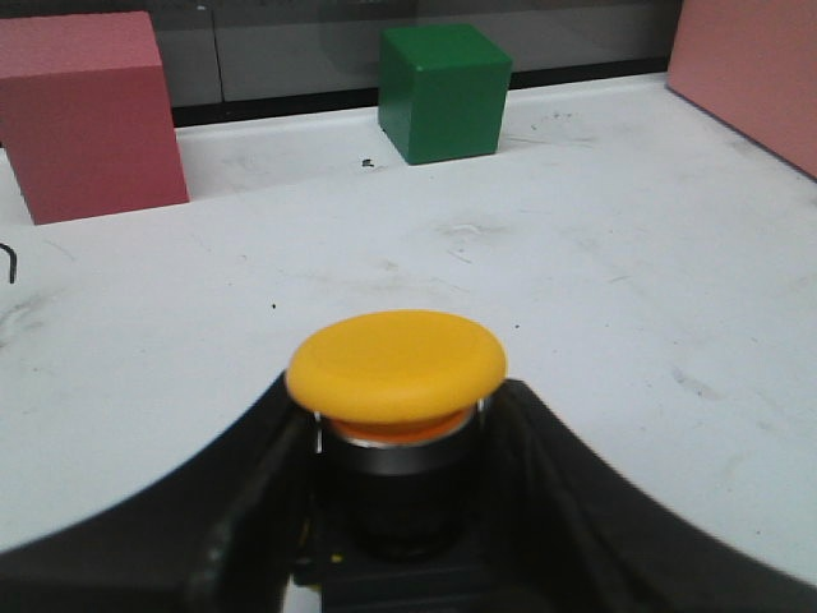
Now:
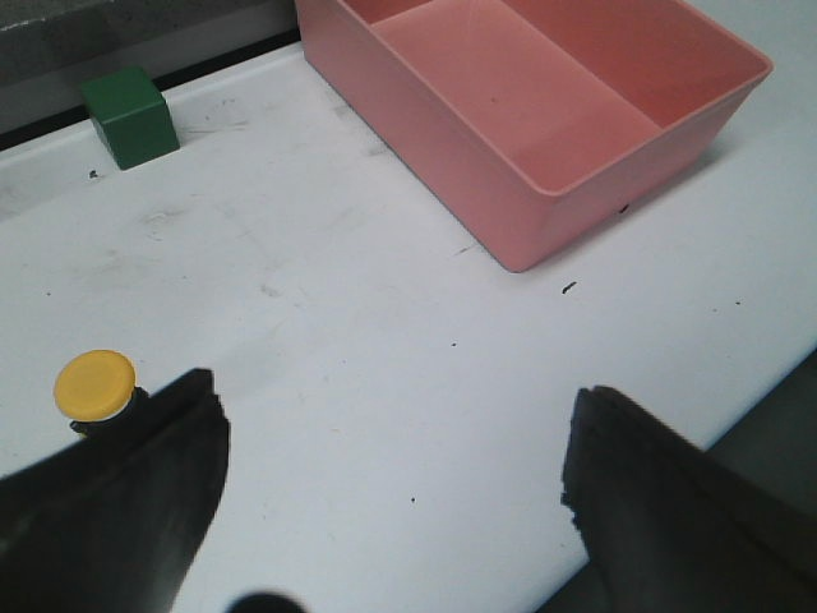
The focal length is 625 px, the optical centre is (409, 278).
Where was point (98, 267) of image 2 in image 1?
[364, 283]
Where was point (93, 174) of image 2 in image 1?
[367, 163]
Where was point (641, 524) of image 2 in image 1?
on the gripper
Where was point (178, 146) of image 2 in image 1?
[494, 150]
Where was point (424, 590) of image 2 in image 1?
out of view
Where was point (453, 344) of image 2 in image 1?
out of view
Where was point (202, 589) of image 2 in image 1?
out of view
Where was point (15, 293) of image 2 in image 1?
[218, 294]
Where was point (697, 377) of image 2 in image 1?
out of view
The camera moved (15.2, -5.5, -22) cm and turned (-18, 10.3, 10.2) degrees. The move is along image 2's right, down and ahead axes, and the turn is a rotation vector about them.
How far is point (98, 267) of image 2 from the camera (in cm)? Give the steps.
In image 1: (364, 283)
Lens distortion: small
Without the rotation = (364, 283) rotated by (18, -10.3, -10.2) degrees = (226, 97)
Disparity in y = 97 - 267 = -170 px
Pixels from centre = 97 - 278 = -181 px
Depth = (focal length * move down - pixels from centre * move ahead) / disparity = (625 * (-5.5) - (-181) * (-22)) / (-170) = (-3437.5 - 3982) / (-170) = -7419.5 / (-170) = 43.6 cm
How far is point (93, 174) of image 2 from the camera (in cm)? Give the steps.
In image 1: (367, 163)
Lens distortion: small
Without the rotation = (367, 163) rotated by (18, -10.3, -10.2) degrees = (197, -46)
Disparity in y = -46 - 174 = -220 px
Pixels from centre = -46 - 278 = -324 px
Depth = (focal length * move down - pixels from centre * move ahead) / disparity = (625 * (-5.5) - (-324) * (-22)) / (-220) = (-3437.5 - 7128) / (-220) = -10565.5 / (-220) = 48.0 cm
